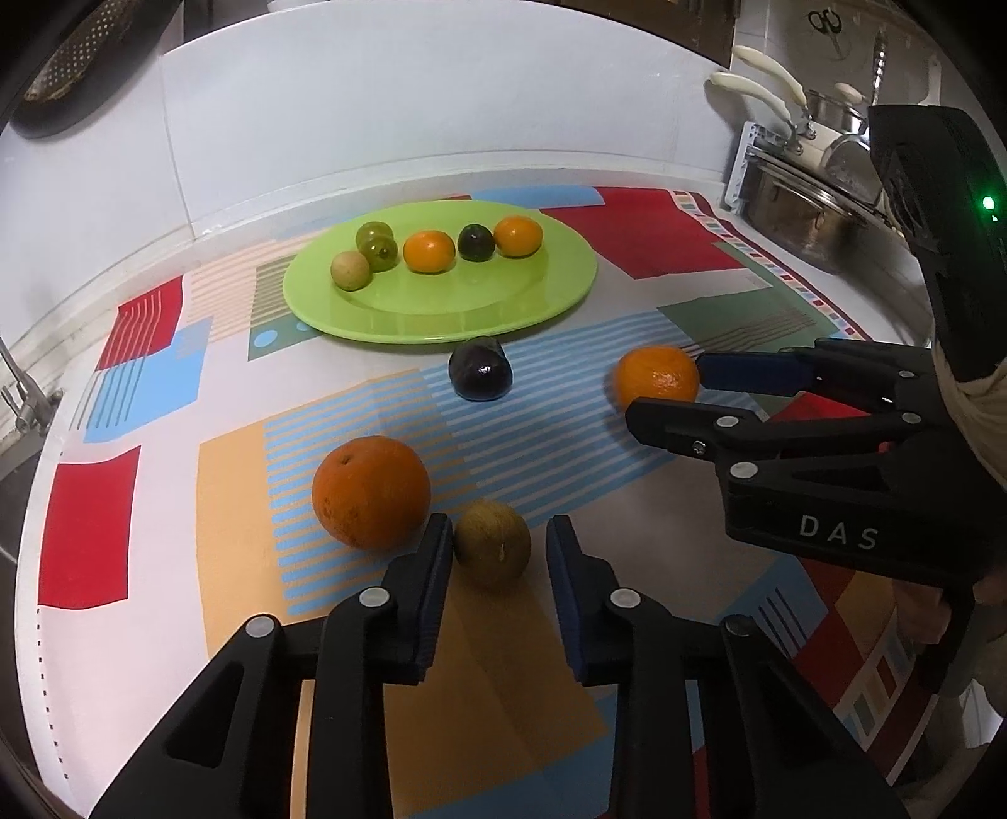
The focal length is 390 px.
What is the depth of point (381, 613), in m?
0.07
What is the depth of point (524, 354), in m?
0.21
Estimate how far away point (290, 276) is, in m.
0.23
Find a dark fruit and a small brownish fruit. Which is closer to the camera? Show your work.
Dark fruit: pixel (480, 367), depth ≈ 16.7 cm
Small brownish fruit: pixel (493, 552), depth ≈ 11.4 cm
Depths: 11.4 < 16.7
Closer to the camera: small brownish fruit
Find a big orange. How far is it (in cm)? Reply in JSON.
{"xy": [372, 492], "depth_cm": 11.3}
